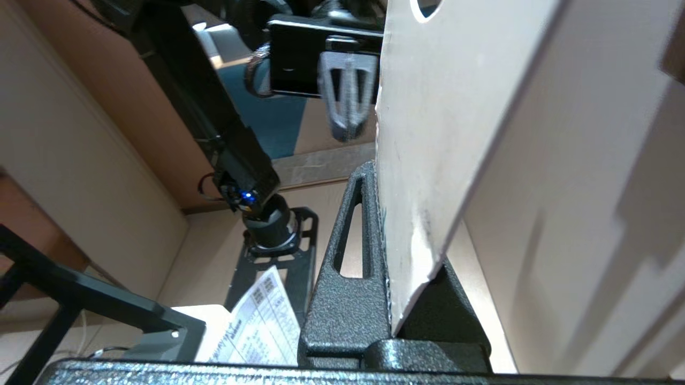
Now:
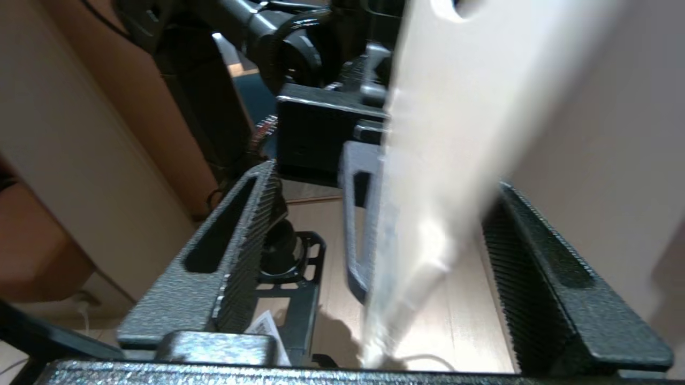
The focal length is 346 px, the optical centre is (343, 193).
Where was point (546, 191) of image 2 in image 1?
[524, 152]
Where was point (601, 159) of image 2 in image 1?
[569, 111]
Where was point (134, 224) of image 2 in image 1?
[125, 218]
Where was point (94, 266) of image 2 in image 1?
[88, 259]
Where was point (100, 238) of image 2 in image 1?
[93, 233]
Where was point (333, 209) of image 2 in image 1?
[322, 190]
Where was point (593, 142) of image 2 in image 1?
[561, 96]
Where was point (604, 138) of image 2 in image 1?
[571, 91]
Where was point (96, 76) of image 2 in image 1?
[76, 70]
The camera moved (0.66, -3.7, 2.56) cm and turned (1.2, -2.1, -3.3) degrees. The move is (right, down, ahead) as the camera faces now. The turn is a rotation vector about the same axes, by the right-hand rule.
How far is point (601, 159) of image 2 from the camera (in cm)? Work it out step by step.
Match in image 1: (569, 111)
Lens distortion: small
With the camera's turn undone = (569, 111) rotated by (-1.2, 2.1, 3.3) degrees = (591, 130)
Parallax in y = 130 - 159 = -29 px
Pixels from centre = 130 - 193 = -63 px
Depth = (focal length * move down - pixels from centre * move ahead) / parallax = (346 * (-3.7) - (-63) * 2.56) / (-29) = (-1280.2 - (-161.28)) / (-29) = -1118.92 / (-29) = 38.6 cm
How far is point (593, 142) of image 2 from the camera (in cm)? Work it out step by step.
Match in image 1: (561, 96)
Lens distortion: small
With the camera's turn undone = (561, 96) rotated by (-1.2, 2.1, 3.3) degrees = (583, 115)
Parallax in y = 115 - 142 = -27 px
Pixels from centre = 115 - 193 = -78 px
Depth = (focal length * move down - pixels from centre * move ahead) / parallax = (346 * (-3.7) - (-78) * 2.56) / (-27) = (-1280.2 - (-199.68)) / (-27) = -1080.52 / (-27) = 40.0 cm
